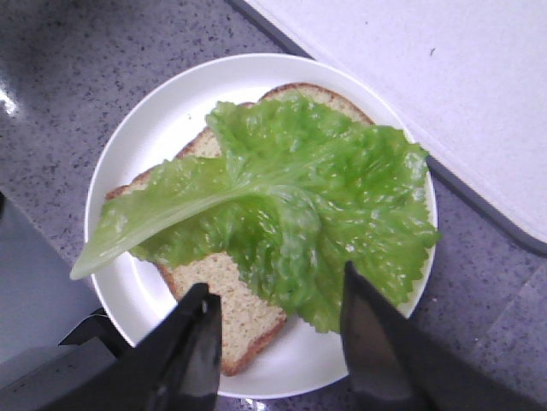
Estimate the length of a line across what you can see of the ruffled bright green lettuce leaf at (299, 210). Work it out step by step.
Physical span ≈ 14.0 cm
Edge pixels: (150, 179), (435, 240)
Apparent span = √((435 − 150)² + (240 − 179)²) = 291 px
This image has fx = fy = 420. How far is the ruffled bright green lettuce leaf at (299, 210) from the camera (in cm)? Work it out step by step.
Distance = focal length × physical span ÷ apparent span = 420 × 14.0 ÷ 291 = 20.2 cm
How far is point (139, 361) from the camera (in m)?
0.076
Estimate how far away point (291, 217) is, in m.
0.189
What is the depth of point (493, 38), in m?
0.261
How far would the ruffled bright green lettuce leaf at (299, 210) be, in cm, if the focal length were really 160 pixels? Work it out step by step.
Distance = focal length × physical span ÷ apparent span = 160 × 14.0 ÷ 291 = 7.7 cm
